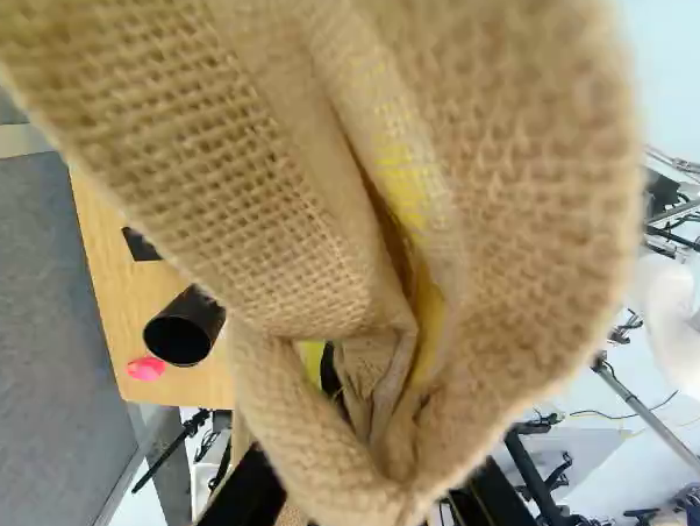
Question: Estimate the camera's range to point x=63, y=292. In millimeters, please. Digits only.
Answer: 555

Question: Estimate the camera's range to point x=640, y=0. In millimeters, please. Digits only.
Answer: 912

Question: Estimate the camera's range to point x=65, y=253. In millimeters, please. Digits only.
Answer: 539

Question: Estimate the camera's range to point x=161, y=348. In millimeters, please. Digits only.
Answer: 403

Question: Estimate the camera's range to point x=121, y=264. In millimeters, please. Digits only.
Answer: 514

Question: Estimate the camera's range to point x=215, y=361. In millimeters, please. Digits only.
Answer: 607

